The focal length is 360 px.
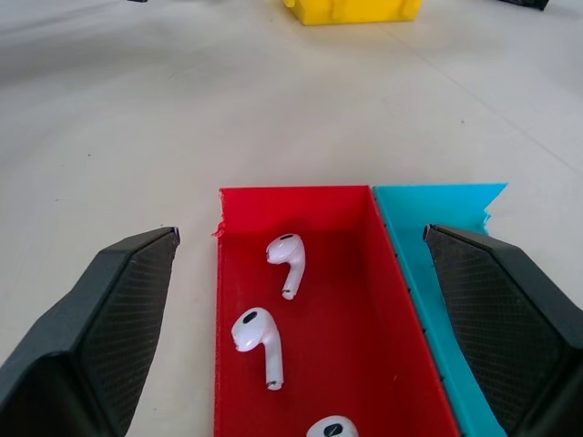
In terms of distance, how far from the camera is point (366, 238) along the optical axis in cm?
19.8

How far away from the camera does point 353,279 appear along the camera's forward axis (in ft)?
0.651

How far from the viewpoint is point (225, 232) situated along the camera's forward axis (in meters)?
0.204

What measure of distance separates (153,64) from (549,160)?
346 mm

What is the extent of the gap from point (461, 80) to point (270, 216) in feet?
0.912

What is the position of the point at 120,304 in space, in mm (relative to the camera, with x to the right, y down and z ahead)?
(-31, 16, 67)

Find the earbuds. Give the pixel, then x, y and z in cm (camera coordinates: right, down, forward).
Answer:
(288, 260), at (0.1, 2.3, 19.0)

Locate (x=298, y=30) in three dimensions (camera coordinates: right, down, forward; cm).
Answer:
(1.3, -20.7, 39.4)

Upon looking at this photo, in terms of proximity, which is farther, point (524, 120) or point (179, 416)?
point (524, 120)

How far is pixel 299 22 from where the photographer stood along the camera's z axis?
0.408 metres

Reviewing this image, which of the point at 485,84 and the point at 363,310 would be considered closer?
the point at 363,310

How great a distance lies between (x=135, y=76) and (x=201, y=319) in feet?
0.757

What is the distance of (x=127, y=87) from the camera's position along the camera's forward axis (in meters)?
0.292

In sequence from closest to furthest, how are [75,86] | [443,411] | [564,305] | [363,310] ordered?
[564,305] < [443,411] < [363,310] < [75,86]

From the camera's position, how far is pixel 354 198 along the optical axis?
19.3cm

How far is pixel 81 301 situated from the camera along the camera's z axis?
0.062 meters

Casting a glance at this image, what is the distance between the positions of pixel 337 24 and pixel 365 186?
30.5 cm

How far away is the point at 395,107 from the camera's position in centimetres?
31.0
